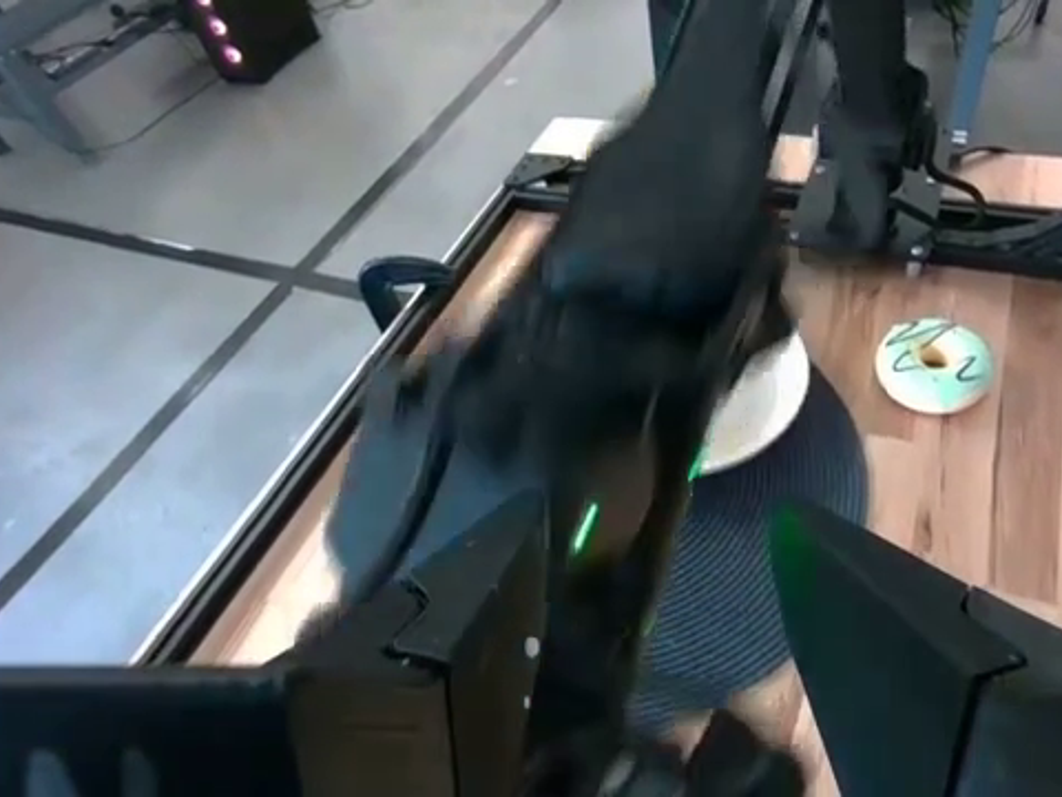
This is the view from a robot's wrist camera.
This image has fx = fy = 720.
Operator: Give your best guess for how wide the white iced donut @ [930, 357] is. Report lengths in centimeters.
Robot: About 8.4 cm, judging by the image.
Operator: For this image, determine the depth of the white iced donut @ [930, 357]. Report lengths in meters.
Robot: Close to 0.554 m.
